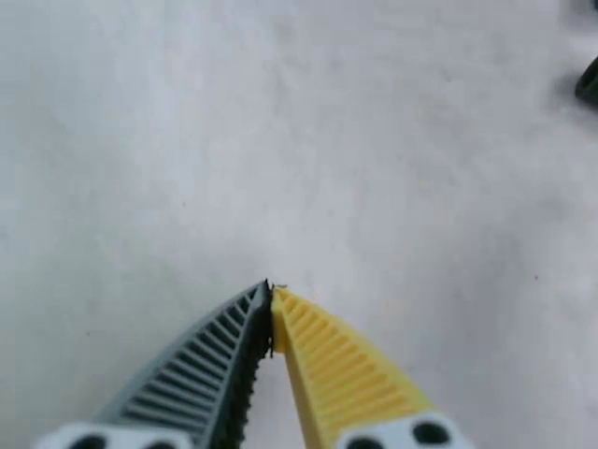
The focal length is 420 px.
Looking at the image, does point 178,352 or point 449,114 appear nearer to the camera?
point 178,352

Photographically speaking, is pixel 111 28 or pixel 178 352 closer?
pixel 178 352

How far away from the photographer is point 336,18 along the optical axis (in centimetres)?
16.5

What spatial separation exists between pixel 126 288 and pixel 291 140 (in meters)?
0.079

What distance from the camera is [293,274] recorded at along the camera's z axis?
147mm

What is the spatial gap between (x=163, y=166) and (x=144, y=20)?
6.1cm

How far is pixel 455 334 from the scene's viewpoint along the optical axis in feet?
0.466

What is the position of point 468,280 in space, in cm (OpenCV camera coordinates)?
(5.8, 1.8, 14.5)

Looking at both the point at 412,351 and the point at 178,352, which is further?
the point at 412,351

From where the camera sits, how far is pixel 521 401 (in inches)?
5.43

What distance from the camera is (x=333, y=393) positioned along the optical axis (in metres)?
0.089

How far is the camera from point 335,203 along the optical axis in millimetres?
151

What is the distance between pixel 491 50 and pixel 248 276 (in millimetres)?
124

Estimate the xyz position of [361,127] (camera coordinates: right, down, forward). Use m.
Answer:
(0.022, -0.037, 0.156)

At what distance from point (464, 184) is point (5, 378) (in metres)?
0.173

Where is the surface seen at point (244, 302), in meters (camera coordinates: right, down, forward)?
(-0.016, 0.021, 0.118)

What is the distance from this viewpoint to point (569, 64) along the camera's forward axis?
158 mm

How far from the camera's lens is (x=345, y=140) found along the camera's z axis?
155mm

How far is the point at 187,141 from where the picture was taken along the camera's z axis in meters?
0.157

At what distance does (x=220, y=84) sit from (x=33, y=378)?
123mm

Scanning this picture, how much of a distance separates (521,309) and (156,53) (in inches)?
6.39
